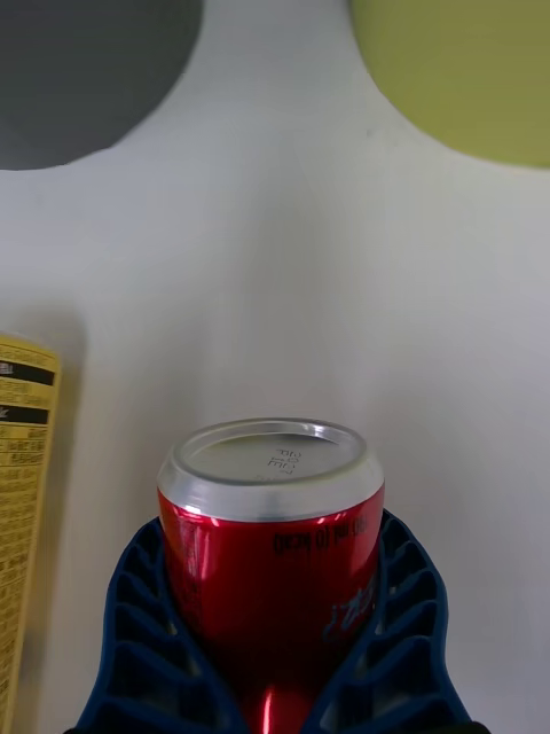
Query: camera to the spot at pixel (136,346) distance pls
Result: 18.7 centimeters.
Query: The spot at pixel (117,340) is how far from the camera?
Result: 18.9 centimeters.
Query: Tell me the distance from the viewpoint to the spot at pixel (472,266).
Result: 18.0 centimeters.
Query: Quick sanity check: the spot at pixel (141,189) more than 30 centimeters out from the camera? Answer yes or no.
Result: No.
